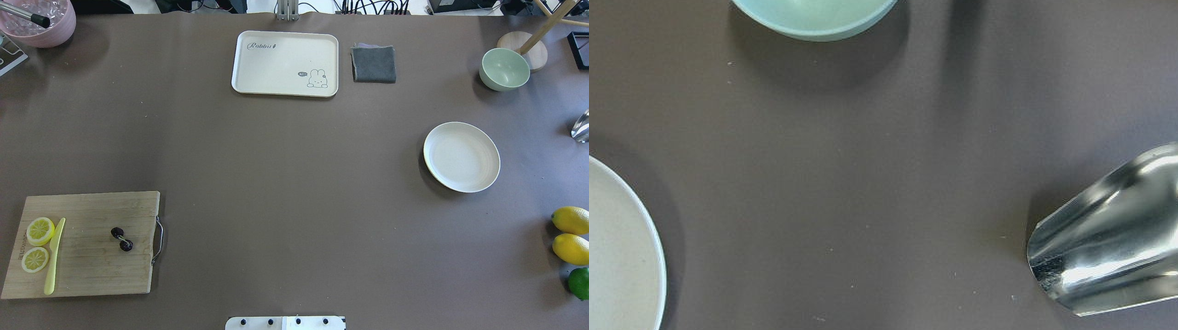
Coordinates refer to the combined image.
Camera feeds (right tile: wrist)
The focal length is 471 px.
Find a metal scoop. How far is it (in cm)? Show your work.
Position in the image: (1139, 234)
Edge pixels: (1124, 163), (1152, 301)
Apparent size = sqrt((1152 - 1124)**2 + (301 - 163)**2) = 141 px
Real size ~ 9.5 cm
Distance = focal length * real size / apparent size = 471 * 9.5 / 141 = 31.7 cm
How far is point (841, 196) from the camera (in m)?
0.346
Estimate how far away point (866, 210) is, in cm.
34.5
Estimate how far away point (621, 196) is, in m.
0.337
